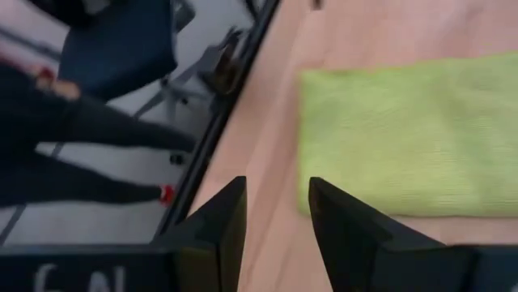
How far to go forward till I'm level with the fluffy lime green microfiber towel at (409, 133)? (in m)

0.143m.

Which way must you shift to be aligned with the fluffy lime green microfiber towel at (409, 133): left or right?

Right.

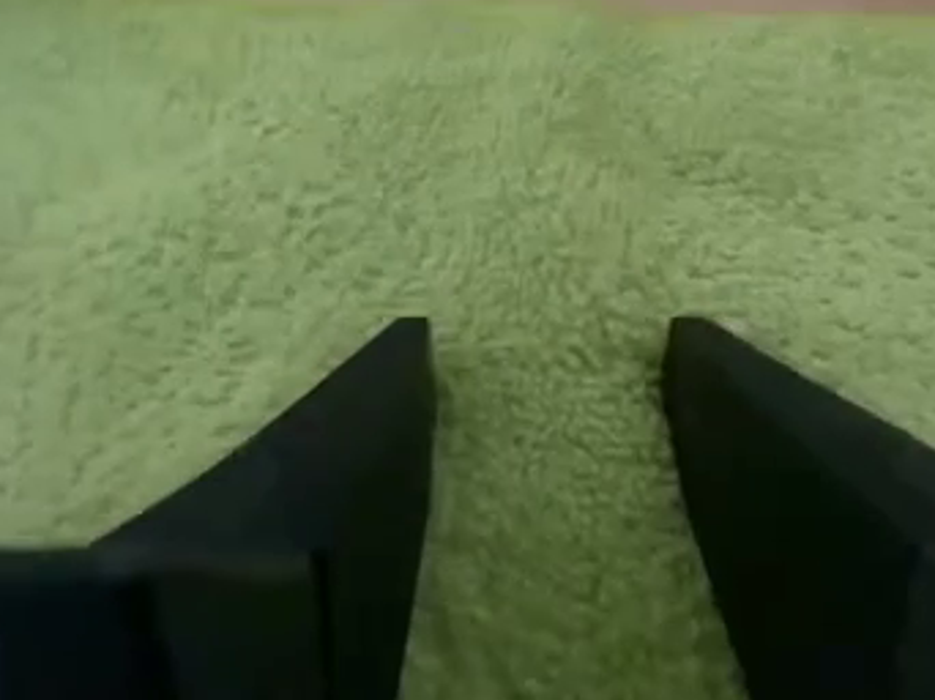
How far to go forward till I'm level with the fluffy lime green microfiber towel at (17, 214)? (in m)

0.026m.

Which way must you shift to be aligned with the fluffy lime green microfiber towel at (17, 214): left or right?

Left.

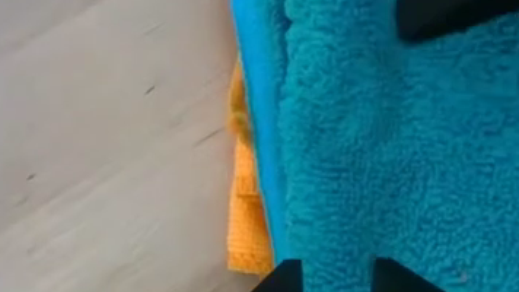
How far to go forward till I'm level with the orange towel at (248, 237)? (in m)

0.041m.

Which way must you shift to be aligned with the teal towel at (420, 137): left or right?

Right.

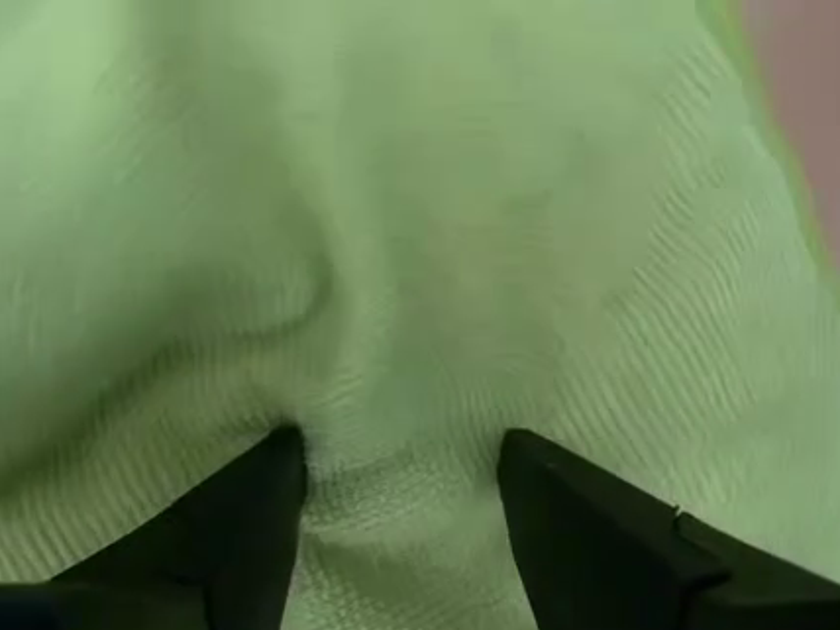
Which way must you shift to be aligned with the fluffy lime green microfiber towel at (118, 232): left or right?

Left.

